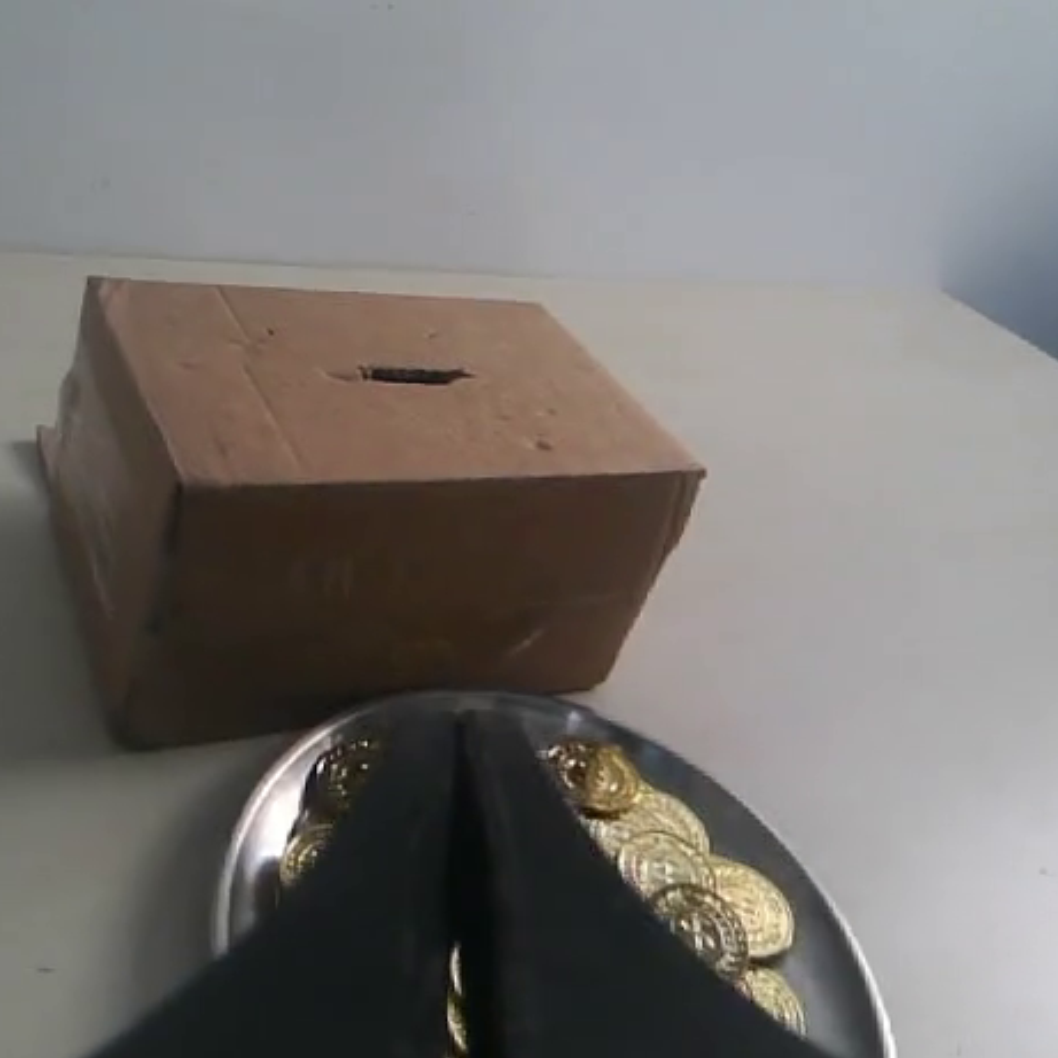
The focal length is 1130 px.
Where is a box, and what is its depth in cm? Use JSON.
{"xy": [331, 499], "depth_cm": 33.3}
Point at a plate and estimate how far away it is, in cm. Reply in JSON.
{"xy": [825, 967], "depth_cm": 35.8}
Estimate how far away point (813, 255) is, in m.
0.928
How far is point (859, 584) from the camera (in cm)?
57.1
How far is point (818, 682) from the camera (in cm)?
49.1
